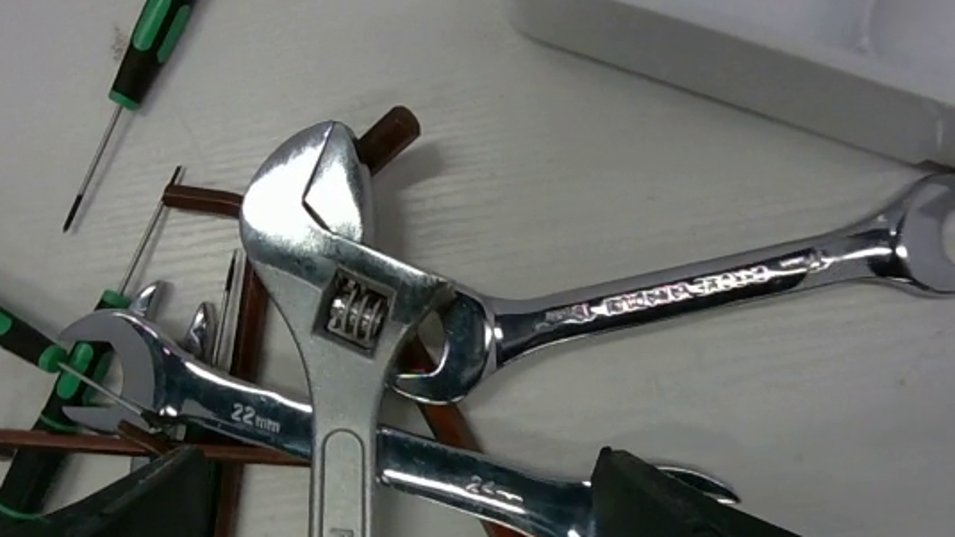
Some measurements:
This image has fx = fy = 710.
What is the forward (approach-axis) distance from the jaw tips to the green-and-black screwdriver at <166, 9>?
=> 158 mm
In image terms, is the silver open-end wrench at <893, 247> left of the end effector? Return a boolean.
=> false
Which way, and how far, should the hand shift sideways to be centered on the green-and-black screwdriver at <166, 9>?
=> left: 77 mm
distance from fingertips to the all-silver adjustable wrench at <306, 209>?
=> 90 mm
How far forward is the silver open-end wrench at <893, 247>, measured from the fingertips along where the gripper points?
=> 77 mm
